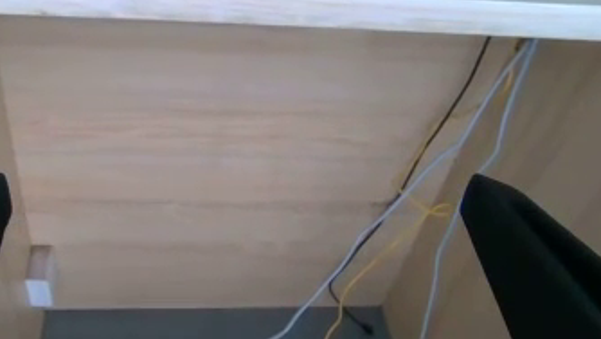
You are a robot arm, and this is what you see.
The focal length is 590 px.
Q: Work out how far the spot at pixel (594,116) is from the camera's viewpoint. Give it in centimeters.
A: Roughly 80.8 centimeters from the viewpoint.
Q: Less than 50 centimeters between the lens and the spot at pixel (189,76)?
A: No
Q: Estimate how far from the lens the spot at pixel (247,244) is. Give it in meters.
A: The depth is 1.140 meters.
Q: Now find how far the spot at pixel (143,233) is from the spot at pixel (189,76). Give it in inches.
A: Somewhere around 13.7 inches.
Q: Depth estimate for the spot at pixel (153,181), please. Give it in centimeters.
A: The depth is 98.1 centimeters.
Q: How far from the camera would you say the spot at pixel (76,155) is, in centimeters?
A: It's roughly 91.0 centimeters from the lens.
